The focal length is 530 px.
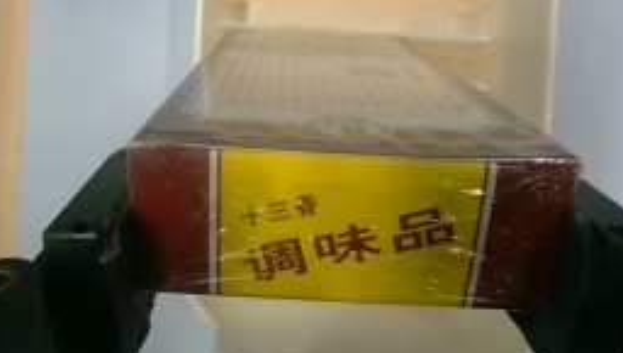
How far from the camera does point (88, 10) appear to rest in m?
0.285

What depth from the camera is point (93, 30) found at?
28.5cm

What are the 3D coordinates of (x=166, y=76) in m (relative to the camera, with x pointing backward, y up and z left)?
(-0.289, 0.056, 0.081)

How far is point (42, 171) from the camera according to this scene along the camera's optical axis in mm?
289

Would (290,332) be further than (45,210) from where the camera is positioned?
No

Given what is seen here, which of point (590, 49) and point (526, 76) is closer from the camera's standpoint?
point (526, 76)

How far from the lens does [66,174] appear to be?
290mm

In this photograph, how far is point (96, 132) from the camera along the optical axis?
11.39 inches

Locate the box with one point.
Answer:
(354, 215)

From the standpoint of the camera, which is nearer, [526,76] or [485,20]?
[526,76]

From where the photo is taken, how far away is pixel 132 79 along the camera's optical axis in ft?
0.946

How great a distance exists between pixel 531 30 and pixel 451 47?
37 millimetres

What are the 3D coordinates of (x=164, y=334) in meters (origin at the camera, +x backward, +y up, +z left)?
(-0.299, -0.090, 0.084)

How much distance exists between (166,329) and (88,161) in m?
0.105

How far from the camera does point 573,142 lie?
11.86 inches

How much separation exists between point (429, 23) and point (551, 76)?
0.092 meters

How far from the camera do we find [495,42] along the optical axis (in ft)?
0.767

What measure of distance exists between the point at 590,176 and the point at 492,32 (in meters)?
0.117
